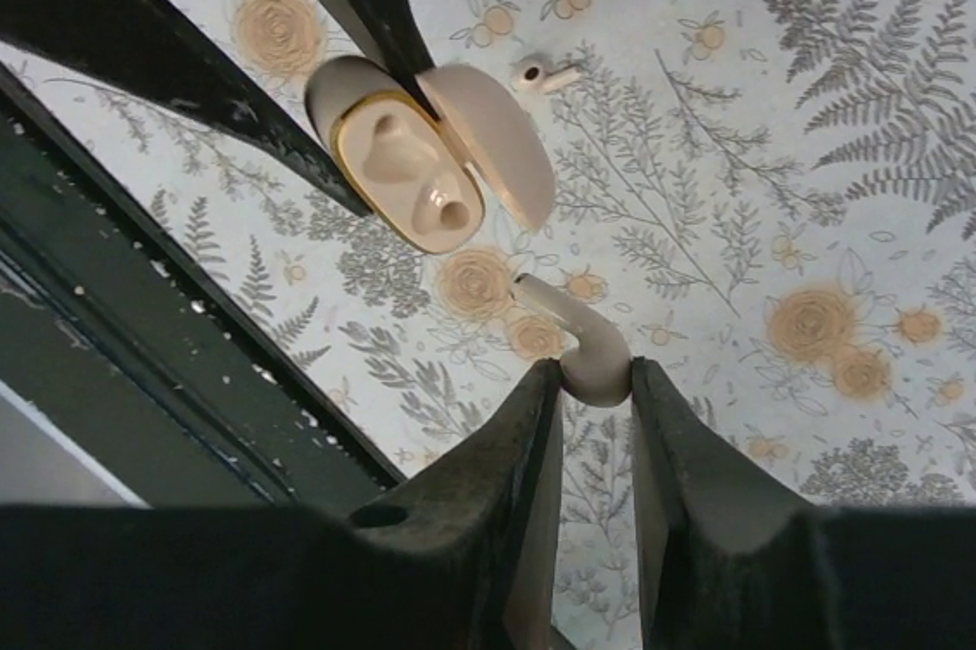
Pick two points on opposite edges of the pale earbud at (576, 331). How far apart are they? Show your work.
Real span: about 2.7 cm
Opposite edges: (551, 285), (616, 403)
Span in the image = sqrt((616 - 551)^2 + (403 - 285)^2) = 135 px
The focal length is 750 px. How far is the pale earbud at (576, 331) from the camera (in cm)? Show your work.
Distance from the camera = focal length * real span / span in the image = 750 * 2.7 / 135 = 15.0 cm
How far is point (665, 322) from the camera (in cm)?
38.6
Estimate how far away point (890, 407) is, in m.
0.40
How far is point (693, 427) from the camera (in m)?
0.10
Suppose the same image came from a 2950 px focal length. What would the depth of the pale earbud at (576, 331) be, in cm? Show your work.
Distance from the camera = focal length * real span / span in the image = 2950 * 2.7 / 135 = 59.0 cm
